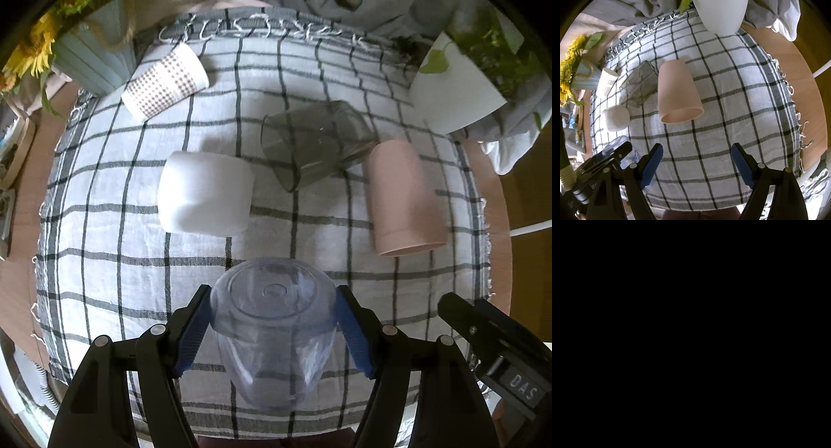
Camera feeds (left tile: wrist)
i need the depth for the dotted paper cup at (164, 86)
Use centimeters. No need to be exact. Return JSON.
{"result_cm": 17}
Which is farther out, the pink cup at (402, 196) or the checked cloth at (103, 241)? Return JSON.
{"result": "checked cloth"}
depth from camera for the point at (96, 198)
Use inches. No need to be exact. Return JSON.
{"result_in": 7}
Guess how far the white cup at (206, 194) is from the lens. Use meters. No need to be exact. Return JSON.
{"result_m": 0.14}
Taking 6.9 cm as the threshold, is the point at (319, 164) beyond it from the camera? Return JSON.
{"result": true}
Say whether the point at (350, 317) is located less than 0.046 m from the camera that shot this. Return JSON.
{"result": false}
